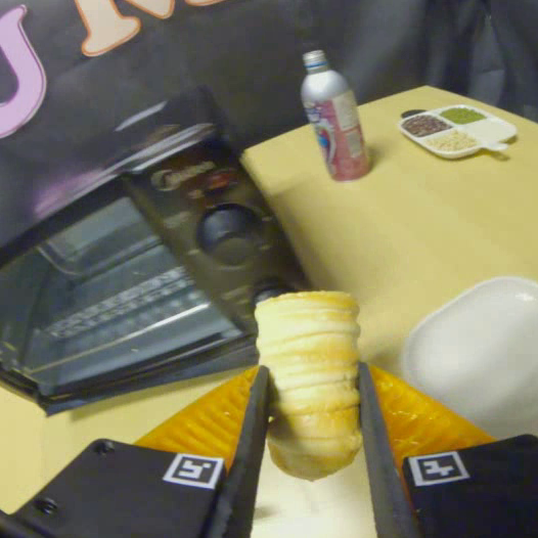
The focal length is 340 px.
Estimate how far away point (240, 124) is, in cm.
62.9
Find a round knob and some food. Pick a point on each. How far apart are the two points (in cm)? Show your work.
Round knob: pixel (231, 222), depth ≈ 16.6 cm
Food: pixel (308, 329), depth ≈ 13.1 cm
Gap across the image ≈ 6.6 cm
Depth gap = 16.6 − 13.1 = 3.5 cm
Distance = √(gap across the image² + depth gap²) = √(6.6² + 3.5²) = 7.5 cm
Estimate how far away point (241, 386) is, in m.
0.12
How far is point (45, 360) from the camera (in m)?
0.26
